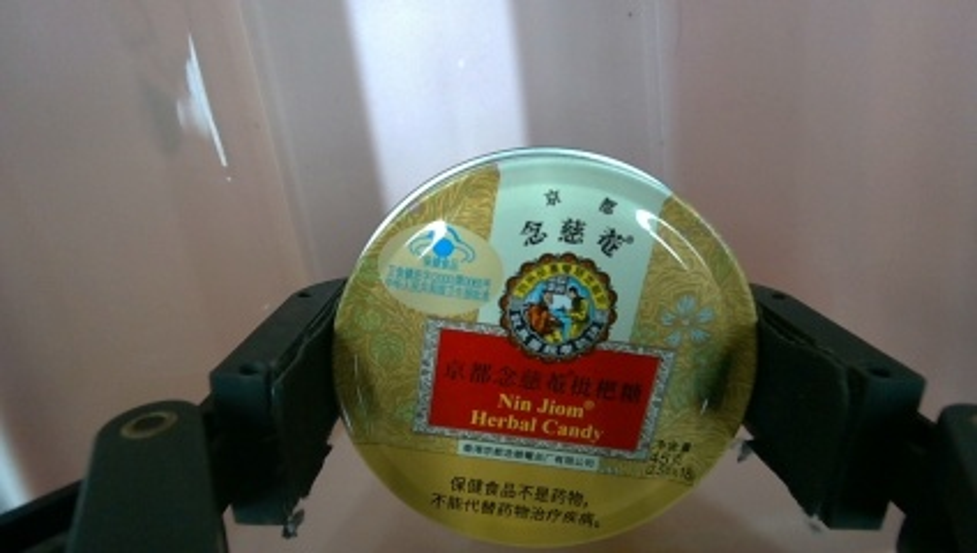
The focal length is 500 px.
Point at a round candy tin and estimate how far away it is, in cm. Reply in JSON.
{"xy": [544, 351], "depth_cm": 6.9}
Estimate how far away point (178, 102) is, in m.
0.174
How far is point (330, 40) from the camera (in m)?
0.173
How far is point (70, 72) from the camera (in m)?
0.169
